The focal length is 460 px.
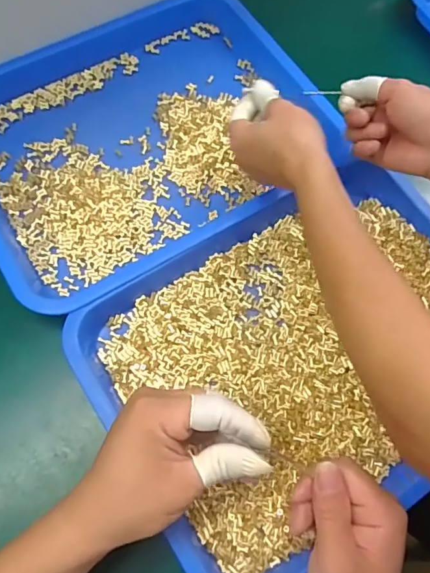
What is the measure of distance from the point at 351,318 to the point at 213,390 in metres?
0.162

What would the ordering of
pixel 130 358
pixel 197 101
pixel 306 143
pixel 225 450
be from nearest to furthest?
pixel 225 450 → pixel 306 143 → pixel 130 358 → pixel 197 101

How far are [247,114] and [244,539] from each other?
37.4cm

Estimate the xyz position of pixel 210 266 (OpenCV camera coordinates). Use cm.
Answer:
(-0.4, -2.0, 46.4)

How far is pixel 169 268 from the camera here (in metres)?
0.451

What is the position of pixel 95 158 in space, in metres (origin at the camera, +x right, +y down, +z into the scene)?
(-0.130, -0.140, 0.505)

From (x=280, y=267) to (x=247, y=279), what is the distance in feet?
0.122

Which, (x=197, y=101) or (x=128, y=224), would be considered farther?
(x=197, y=101)

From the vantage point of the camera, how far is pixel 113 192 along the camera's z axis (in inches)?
19.13

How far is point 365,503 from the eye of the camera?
30.3 centimetres

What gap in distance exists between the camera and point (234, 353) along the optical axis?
43.5 cm

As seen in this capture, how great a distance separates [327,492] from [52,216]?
362 mm

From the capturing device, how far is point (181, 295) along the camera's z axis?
453mm

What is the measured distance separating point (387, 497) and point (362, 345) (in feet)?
0.337

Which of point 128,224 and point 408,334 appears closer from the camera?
point 408,334

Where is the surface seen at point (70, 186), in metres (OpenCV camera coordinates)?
(-0.152, -0.105, 0.486)

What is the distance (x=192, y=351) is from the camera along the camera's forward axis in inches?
17.05

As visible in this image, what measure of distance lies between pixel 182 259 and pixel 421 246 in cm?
24.7

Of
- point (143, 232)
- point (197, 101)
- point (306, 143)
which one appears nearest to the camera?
point (306, 143)

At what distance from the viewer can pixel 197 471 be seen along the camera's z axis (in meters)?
0.287

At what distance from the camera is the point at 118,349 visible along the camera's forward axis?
43.4 centimetres

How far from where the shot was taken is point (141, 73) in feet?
1.816

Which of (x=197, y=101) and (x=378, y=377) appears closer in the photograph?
(x=378, y=377)
